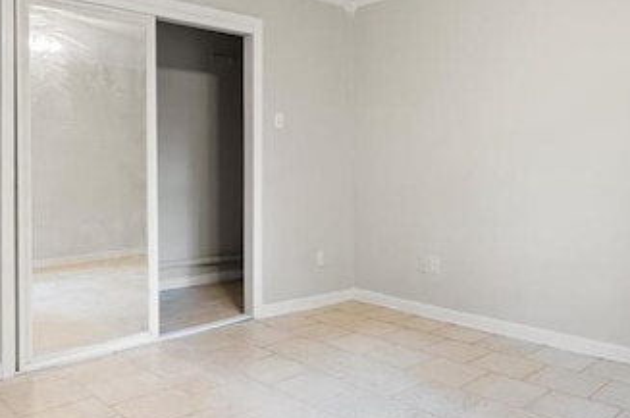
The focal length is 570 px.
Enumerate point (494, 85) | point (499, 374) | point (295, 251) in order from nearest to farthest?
point (499, 374)
point (494, 85)
point (295, 251)

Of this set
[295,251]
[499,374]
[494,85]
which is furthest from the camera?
[295,251]

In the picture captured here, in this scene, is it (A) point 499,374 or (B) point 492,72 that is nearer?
(A) point 499,374

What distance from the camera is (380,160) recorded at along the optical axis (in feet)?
15.2

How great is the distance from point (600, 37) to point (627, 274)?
54.8 inches

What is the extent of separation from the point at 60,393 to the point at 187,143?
318 cm

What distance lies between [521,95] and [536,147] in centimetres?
36

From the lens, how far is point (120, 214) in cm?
367

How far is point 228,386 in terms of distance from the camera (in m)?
3.04

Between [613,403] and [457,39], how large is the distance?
252 cm

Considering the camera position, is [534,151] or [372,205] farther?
[372,205]

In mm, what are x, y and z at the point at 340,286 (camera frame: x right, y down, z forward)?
(222, 631, 4844)

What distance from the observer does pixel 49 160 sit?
3332mm

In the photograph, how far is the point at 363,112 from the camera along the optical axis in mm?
4742

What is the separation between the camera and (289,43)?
14.4ft

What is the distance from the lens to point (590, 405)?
2.71 meters

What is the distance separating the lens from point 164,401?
9.39 ft

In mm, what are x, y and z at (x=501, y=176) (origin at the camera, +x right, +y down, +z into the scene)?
(1267, -229, 3806)

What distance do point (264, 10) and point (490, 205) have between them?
85.4 inches

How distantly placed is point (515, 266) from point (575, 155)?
32.7 inches

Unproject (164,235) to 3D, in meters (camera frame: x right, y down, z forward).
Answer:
(-1.42, 0.24, 5.56)

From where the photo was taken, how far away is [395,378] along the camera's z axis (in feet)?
10.2

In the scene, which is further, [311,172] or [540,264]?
[311,172]
